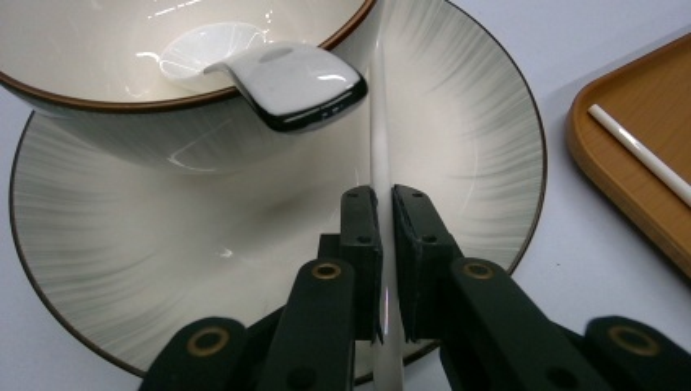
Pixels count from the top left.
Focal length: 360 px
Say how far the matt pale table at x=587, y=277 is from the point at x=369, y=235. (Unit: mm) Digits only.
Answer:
99
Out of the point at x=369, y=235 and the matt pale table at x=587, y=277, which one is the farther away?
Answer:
matt pale table at x=587, y=277
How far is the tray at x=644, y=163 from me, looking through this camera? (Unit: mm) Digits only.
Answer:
145
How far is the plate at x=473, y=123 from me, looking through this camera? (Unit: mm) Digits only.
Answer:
142
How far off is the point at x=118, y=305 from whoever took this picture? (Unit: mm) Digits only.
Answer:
105
